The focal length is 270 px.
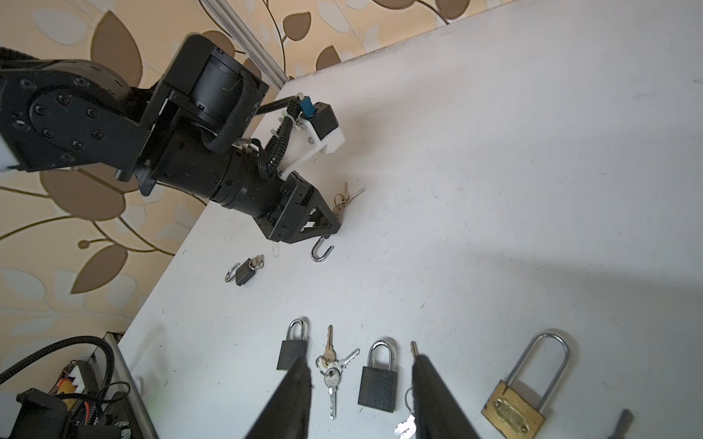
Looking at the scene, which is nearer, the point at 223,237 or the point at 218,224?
the point at 223,237

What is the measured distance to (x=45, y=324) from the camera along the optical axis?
552mm

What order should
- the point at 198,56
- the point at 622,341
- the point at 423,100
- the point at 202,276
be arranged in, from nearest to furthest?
the point at 622,341, the point at 198,56, the point at 423,100, the point at 202,276

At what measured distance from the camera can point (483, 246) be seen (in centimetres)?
24.9

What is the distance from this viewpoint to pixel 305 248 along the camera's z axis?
0.388 metres

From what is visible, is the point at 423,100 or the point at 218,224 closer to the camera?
the point at 423,100

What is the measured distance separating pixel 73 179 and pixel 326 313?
59.5 centimetres

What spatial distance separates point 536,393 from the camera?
0.181 m

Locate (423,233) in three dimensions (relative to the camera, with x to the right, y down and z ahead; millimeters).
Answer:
(78, 14, 291)

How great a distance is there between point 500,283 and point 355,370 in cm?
15.2

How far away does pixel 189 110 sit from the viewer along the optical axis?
0.221 metres

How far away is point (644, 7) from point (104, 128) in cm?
50.9

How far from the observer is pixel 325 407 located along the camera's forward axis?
0.261 metres

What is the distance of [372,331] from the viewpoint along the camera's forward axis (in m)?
0.272

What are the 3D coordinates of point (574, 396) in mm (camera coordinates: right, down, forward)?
(143, 106, 170)

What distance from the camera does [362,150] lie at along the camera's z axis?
0.423m

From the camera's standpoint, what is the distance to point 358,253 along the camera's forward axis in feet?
1.075

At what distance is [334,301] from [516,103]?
297 millimetres

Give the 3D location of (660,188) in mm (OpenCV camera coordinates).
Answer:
(232, -22, 194)

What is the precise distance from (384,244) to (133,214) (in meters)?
0.610

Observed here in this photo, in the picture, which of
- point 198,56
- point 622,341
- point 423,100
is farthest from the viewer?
point 423,100

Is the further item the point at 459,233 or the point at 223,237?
the point at 223,237

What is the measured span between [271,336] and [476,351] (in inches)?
9.43
